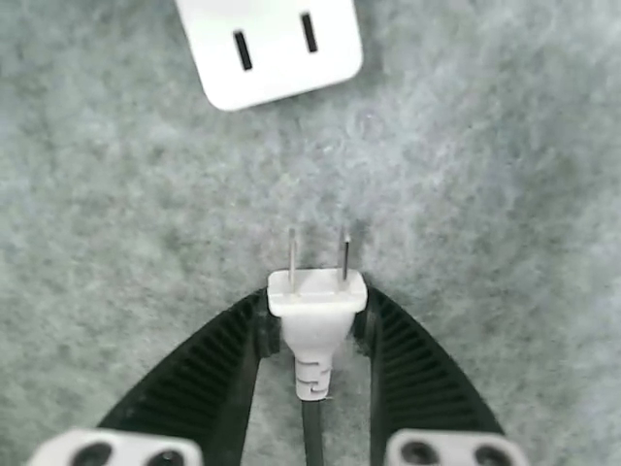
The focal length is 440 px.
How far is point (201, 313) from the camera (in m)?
0.118
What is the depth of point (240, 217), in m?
0.109
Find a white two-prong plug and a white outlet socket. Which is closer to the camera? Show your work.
White two-prong plug: at (315, 296), depth ≈ 10.7 cm
White outlet socket: at (273, 40), depth ≈ 7.7 cm
Compare the depths: 7.7 < 10.7
Closer to the camera: white outlet socket
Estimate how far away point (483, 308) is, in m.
0.124
